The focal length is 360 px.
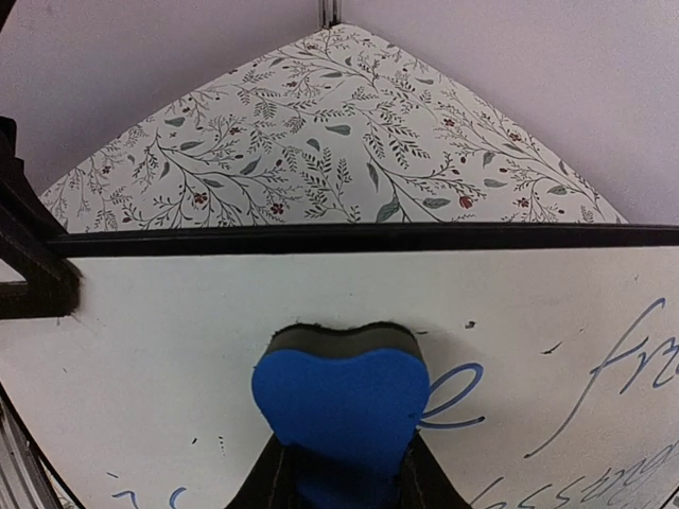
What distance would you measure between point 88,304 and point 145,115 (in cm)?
50.3

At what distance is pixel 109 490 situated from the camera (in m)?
0.123

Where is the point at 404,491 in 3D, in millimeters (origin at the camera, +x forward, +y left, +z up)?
(70, -15, -55)

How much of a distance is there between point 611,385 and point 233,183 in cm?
37.8

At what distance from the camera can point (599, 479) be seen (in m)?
0.124

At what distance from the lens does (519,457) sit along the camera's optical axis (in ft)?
0.362

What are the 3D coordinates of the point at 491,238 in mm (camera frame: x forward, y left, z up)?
(80, -35, 4)

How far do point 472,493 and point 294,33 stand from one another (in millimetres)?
690

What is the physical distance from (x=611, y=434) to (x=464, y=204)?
0.294 m

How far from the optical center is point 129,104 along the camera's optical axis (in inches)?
17.44

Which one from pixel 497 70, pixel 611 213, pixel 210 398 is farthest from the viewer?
pixel 497 70

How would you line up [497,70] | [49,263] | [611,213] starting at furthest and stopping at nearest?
1. [497,70]
2. [611,213]
3. [49,263]

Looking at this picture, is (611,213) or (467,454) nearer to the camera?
(467,454)

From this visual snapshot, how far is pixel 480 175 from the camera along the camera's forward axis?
393mm

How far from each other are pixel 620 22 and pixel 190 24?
1.828 ft

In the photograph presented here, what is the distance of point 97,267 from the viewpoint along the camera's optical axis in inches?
3.27

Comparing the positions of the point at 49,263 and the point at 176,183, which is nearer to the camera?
the point at 49,263

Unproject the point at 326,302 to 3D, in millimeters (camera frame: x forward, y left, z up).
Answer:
(86, 4, -12)

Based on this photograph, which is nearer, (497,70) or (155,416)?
(155,416)

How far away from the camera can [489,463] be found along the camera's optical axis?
0.111m

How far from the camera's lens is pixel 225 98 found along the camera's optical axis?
0.455m

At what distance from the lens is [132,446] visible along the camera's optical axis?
10.9 centimetres

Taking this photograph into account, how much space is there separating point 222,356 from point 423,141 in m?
0.386
